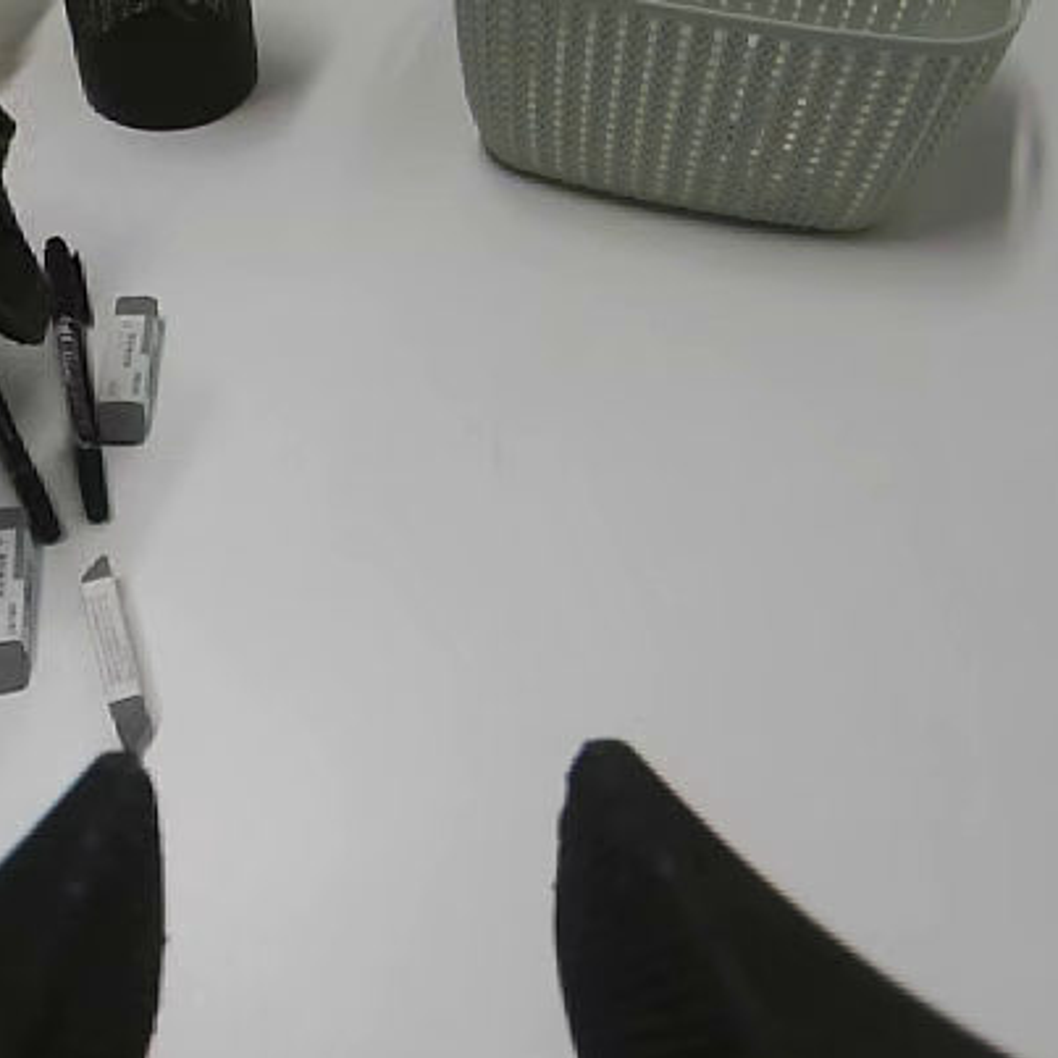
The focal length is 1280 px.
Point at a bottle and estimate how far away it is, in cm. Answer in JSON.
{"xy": [166, 64], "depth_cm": 51.0}
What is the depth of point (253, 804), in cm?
35.2
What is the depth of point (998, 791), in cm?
35.1
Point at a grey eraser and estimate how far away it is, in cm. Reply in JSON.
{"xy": [9, 557], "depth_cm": 39.2}
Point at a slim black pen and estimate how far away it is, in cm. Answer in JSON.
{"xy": [72, 308], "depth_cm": 45.8}
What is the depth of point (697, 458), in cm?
42.2
